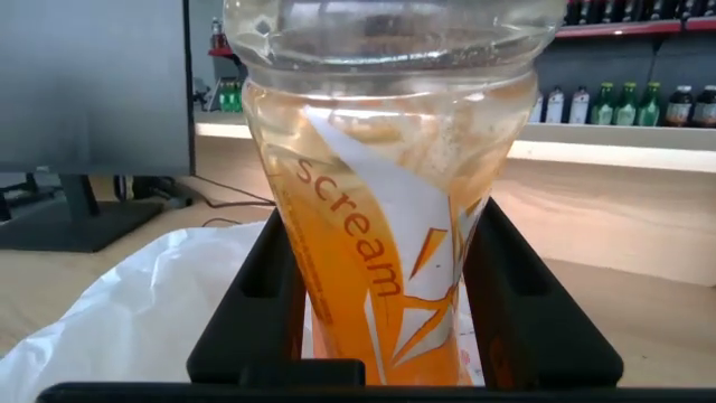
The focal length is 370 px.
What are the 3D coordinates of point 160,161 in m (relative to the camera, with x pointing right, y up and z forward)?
(-0.284, 0.058, 0.524)

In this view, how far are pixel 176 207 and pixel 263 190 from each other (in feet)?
0.560

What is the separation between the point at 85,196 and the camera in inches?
24.48

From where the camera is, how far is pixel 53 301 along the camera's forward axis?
419mm

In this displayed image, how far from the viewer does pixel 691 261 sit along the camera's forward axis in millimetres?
400

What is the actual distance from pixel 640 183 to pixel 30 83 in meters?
0.857

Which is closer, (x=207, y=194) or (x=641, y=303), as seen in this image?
(x=641, y=303)

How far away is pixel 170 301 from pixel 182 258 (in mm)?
26

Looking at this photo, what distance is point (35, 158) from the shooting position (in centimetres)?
57.8

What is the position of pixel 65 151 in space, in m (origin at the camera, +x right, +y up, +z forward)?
(-0.451, 0.078, 0.559)

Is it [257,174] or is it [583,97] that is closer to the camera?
[257,174]

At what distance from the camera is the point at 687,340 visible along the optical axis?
328 millimetres

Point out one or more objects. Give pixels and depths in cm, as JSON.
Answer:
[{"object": "shopping bag", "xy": [123, 314], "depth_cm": 19.4}]

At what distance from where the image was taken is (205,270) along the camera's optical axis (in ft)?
0.755

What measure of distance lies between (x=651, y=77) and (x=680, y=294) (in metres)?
1.696

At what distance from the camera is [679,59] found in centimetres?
156.8

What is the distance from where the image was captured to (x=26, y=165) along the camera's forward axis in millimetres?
585
